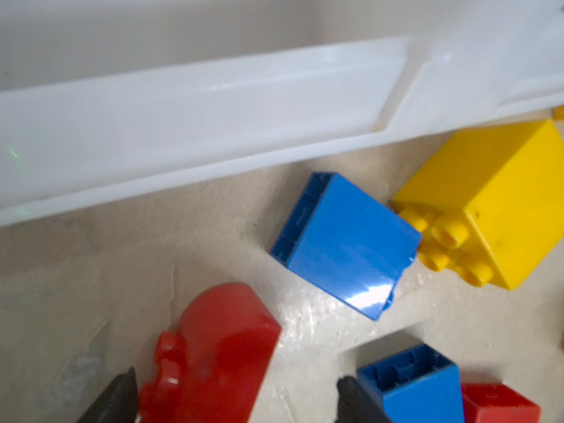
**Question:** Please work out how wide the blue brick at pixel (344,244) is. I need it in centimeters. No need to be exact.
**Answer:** 4 cm

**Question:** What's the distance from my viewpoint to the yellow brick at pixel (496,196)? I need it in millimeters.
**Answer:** 96 mm

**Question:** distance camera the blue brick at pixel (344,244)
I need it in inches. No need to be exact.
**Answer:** 4 in

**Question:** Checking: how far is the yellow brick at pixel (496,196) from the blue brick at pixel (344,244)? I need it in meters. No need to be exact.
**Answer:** 0.04 m

